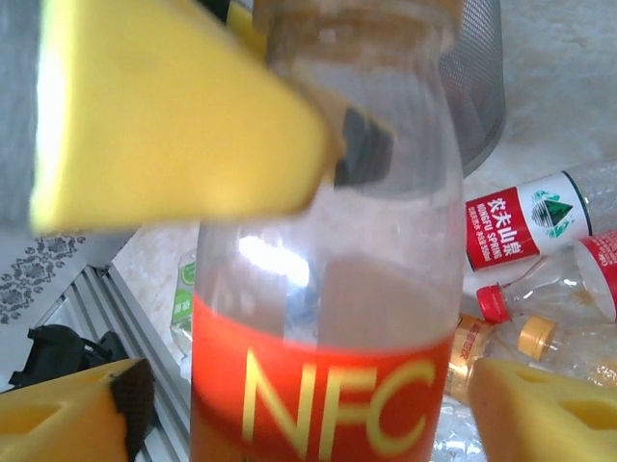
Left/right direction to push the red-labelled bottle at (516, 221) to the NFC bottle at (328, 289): left.
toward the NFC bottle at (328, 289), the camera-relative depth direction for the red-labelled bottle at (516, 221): closer
